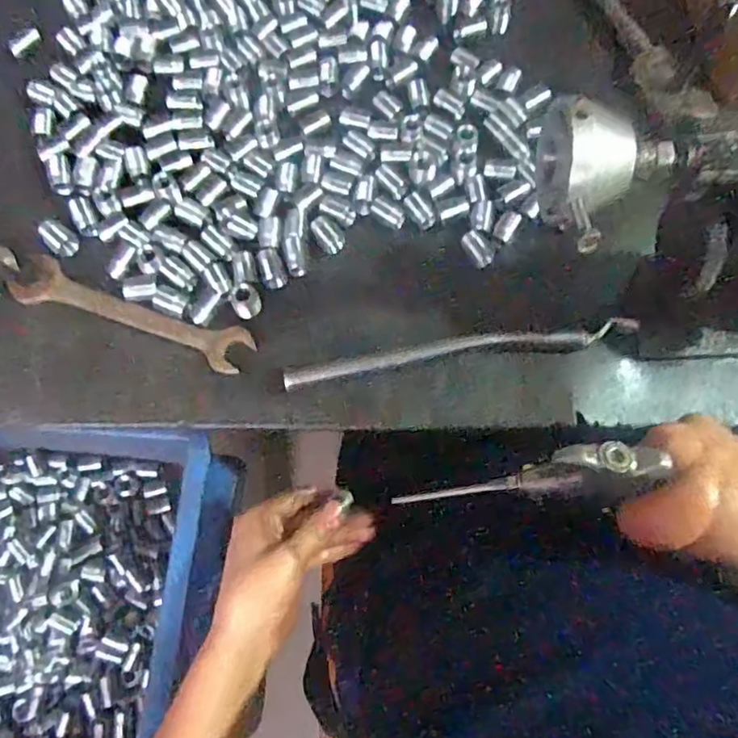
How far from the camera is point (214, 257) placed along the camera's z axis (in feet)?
1.371

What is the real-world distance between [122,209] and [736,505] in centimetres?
42.1

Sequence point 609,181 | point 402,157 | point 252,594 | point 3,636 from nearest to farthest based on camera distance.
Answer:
point 609,181, point 252,594, point 402,157, point 3,636

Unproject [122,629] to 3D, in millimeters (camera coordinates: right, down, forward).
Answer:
(-215, 227, 523)

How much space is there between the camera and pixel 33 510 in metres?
0.586

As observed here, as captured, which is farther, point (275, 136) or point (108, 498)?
point (108, 498)

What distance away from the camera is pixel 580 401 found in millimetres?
403

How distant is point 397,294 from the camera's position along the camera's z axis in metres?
0.421

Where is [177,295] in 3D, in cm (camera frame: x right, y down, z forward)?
(-13.1, -5.0, 40.9)

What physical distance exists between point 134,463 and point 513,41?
20.24 inches

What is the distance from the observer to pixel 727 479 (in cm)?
30.4

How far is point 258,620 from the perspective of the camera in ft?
1.267

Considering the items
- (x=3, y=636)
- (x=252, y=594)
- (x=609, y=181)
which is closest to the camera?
(x=609, y=181)

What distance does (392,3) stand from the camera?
0.486m

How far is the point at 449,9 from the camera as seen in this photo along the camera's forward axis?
0.482m

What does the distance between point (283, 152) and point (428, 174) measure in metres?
0.108

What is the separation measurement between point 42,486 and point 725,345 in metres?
0.610

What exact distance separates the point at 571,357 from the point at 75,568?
1.518 ft

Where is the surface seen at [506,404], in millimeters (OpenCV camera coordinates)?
(93, 24, 406)

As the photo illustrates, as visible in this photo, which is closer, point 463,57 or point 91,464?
point 463,57

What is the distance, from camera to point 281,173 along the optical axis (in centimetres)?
43.8

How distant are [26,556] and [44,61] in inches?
16.76

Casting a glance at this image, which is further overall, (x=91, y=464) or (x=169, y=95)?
(x=91, y=464)
